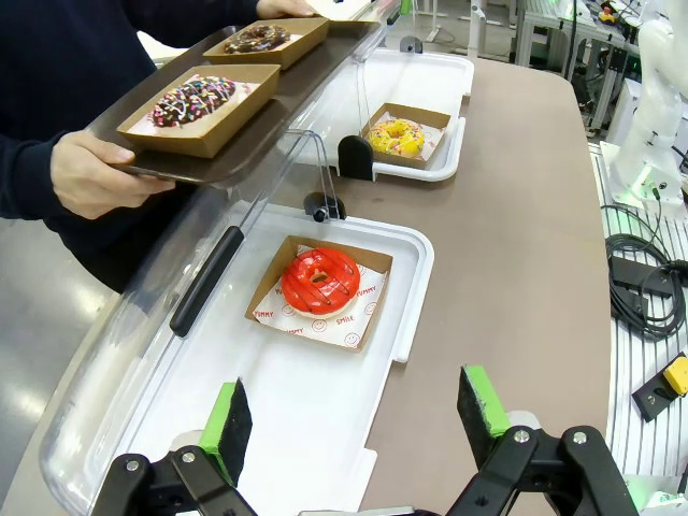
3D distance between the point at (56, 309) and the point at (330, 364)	190.7 centimetres
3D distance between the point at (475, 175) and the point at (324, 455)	47.0 centimetres
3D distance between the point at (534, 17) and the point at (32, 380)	306.7 centimetres
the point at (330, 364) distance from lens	42.1 centimetres
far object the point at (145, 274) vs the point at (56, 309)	the point at (56, 309)
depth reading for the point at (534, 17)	153.3 centimetres
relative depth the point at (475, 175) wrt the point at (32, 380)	-78.4 centimetres
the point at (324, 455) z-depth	35.8 centimetres
